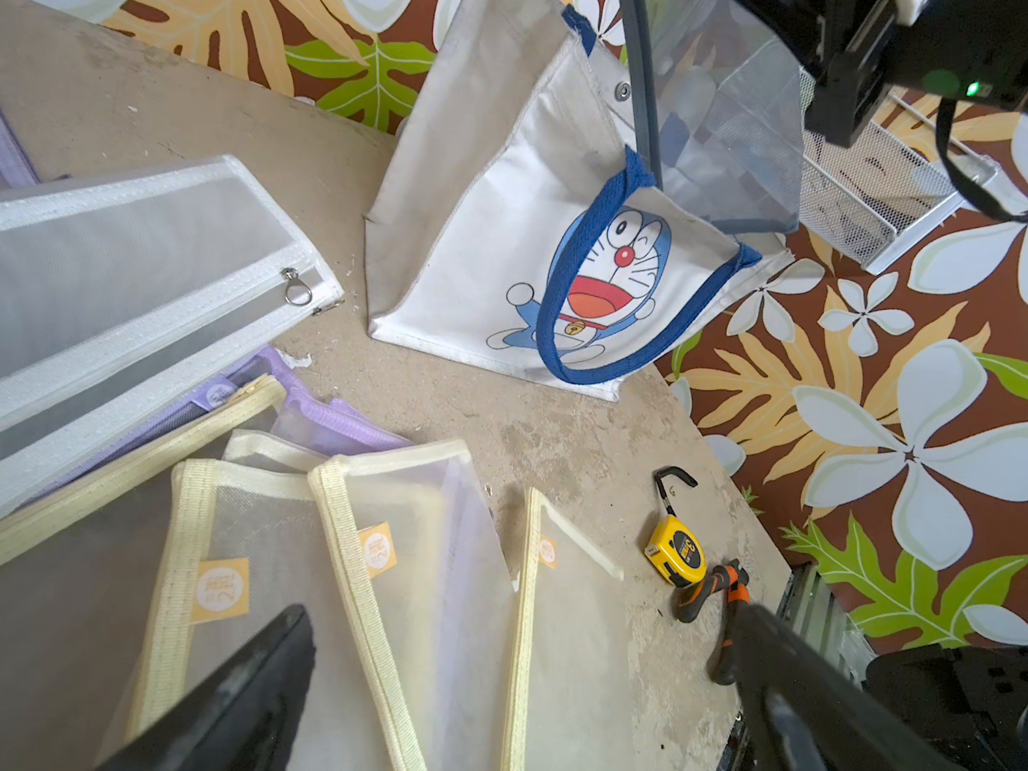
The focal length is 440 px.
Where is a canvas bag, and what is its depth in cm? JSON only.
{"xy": [513, 158], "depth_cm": 27.6}
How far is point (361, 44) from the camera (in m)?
0.49
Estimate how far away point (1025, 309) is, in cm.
47.8
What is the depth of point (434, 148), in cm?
35.8
